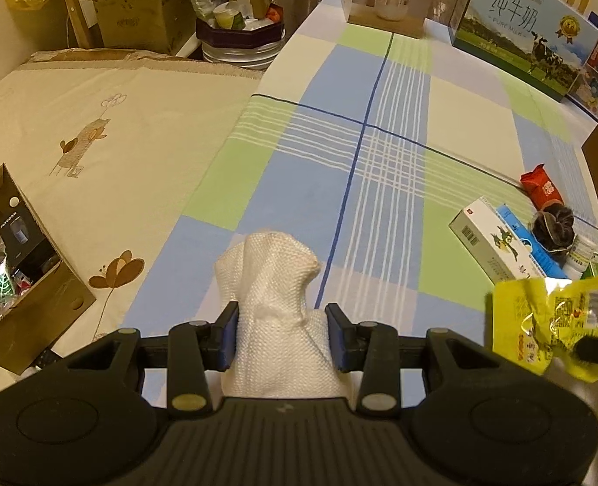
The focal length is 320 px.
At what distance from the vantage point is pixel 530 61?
42.9 cm

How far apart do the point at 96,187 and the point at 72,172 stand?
96mm

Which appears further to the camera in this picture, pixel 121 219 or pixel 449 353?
pixel 121 219

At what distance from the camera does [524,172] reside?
33.0 cm

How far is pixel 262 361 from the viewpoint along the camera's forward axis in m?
0.116

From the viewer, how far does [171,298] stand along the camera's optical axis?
21.2 centimetres

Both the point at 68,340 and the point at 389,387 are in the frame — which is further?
the point at 68,340

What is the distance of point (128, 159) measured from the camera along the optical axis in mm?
602

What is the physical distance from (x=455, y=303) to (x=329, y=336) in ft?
0.524

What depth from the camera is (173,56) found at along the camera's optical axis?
809 millimetres

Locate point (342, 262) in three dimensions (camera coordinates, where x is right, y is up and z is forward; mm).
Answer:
(33, -15, 242)

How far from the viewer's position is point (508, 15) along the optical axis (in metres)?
0.377

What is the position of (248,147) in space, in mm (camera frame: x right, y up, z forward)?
(-46, 88, 289)

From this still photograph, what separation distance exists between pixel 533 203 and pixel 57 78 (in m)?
1.255

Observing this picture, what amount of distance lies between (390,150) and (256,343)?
0.257 metres

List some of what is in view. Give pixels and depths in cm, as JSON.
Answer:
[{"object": "white woven pouch", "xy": [276, 299], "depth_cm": 13.3}, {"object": "beige sheet", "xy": [98, 129], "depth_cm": 64.1}, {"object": "open cardboard box", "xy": [11, 269], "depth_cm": 39.5}]

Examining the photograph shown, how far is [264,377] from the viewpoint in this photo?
0.369 feet

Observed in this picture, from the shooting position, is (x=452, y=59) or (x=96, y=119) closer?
(x=452, y=59)
